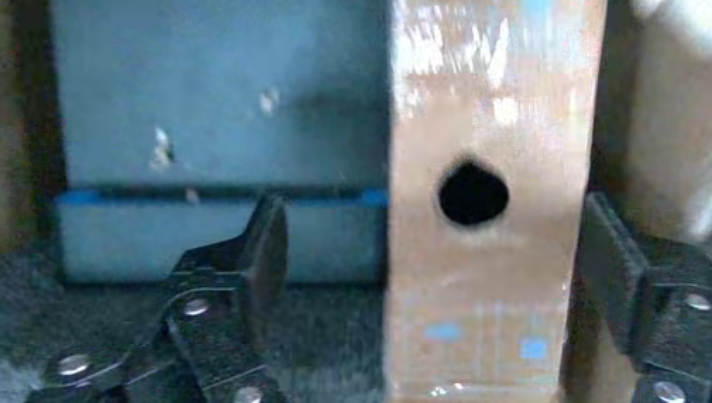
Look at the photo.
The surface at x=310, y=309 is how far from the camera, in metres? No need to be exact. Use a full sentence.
The distance between the lens and the surface at x=310, y=309 is 0.28m.
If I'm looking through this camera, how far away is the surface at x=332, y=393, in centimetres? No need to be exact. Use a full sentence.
In this image, the depth of the surface at x=332, y=393 is roughly 23cm.
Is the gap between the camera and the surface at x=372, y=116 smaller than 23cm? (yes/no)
no
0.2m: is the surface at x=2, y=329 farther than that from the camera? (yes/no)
yes
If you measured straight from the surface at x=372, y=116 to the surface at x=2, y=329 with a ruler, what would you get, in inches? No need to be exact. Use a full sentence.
The straight-line distance between the surface at x=372, y=116 and the surface at x=2, y=329 is 7in.
